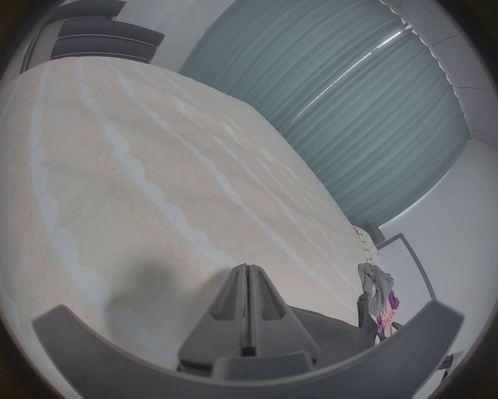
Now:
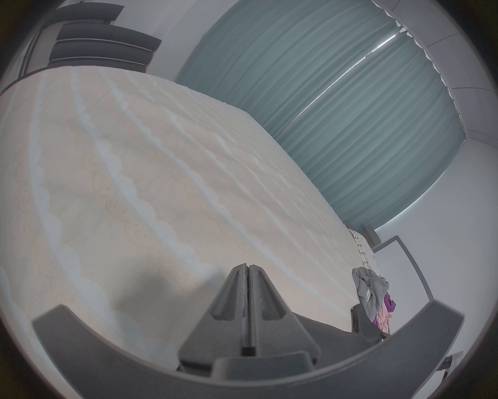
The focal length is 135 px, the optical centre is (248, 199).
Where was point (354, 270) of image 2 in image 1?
[360, 265]
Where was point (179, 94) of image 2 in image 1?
[185, 84]
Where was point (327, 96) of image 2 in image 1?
[333, 91]
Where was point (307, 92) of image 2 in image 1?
[313, 87]
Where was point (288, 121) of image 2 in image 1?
[293, 116]
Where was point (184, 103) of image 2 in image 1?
[191, 93]
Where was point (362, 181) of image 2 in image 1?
[367, 178]
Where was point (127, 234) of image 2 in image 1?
[133, 217]
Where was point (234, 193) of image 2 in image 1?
[245, 181]
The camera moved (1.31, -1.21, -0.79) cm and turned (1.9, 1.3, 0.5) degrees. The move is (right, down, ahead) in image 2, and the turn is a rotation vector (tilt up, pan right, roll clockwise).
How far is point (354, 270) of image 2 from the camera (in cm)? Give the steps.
Match in image 1: (360, 265)
Lens distortion: too large to triangulate
Estimated depth ~ 45.9 cm
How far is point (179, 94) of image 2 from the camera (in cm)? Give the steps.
Match in image 1: (185, 84)
Lens distortion: too large to triangulate
Estimated depth ~ 32.8 cm
